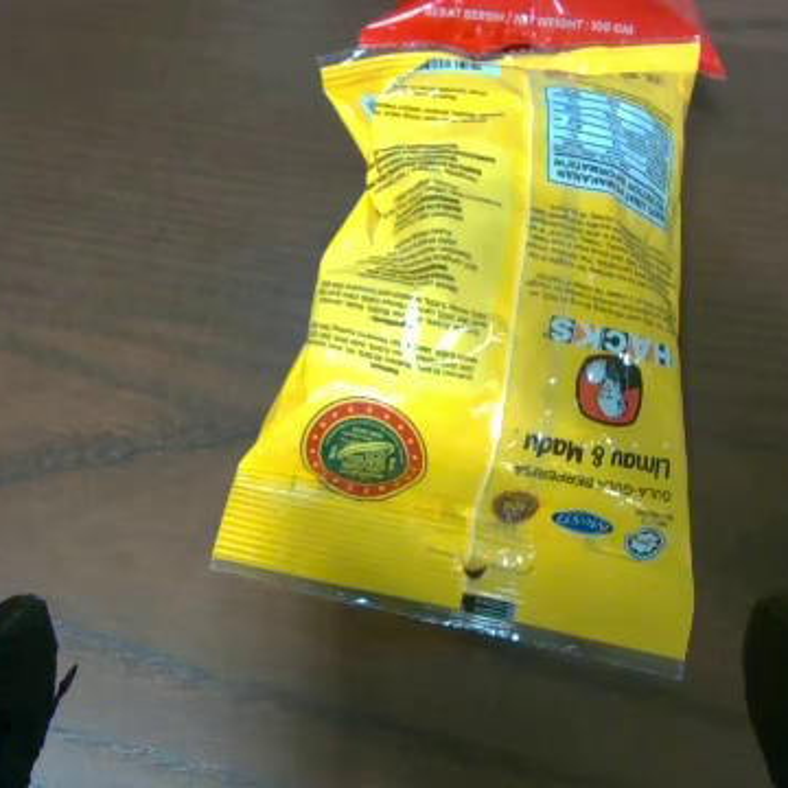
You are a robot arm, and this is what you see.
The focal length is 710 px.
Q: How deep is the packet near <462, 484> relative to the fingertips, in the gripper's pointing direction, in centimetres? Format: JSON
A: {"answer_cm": 6.7}
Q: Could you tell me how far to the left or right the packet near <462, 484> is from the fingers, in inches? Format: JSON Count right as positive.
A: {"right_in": 0.6}
